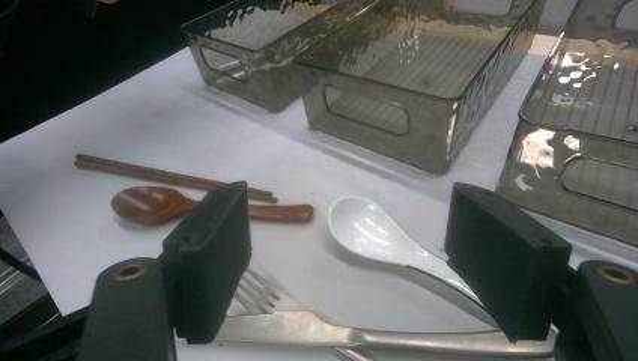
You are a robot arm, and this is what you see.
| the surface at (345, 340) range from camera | 18.9 centimetres. |
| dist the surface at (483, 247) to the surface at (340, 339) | 13.6 centimetres. |
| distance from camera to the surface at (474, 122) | 29.0 centimetres. |
